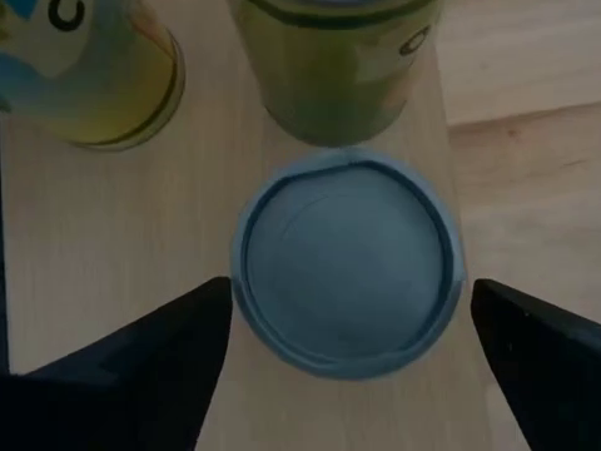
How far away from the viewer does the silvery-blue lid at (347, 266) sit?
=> about 11.5 centimeters
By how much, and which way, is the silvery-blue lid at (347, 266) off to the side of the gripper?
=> left 0.3 centimeters
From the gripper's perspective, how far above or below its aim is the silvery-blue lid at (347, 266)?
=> up 0.6 centimeters
